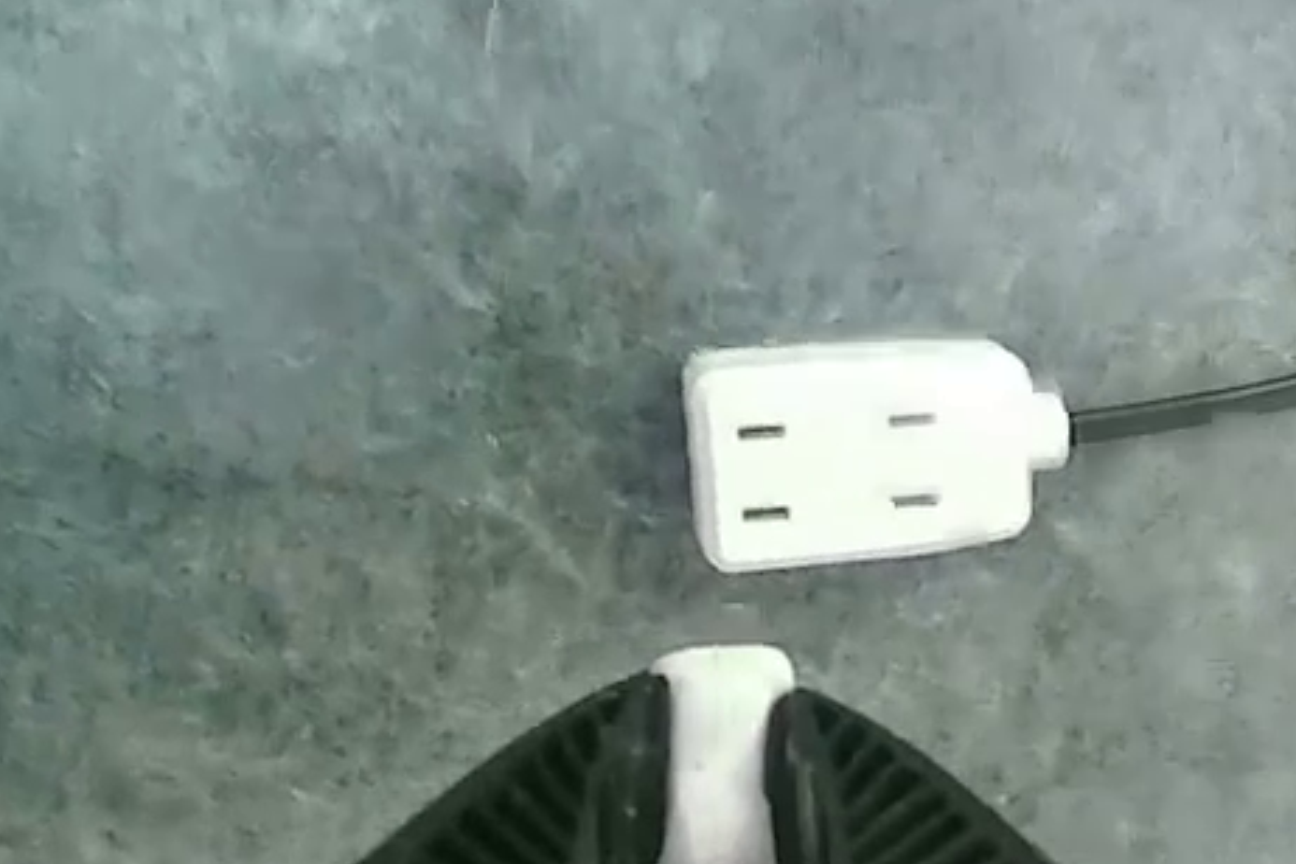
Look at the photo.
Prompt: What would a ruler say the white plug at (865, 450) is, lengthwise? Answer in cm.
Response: 5.6 centimetres or so.

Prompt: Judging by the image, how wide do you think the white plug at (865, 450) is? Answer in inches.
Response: Somewhere near 1.2 inches.

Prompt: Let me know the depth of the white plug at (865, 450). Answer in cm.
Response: Close to 17.5 centimetres.

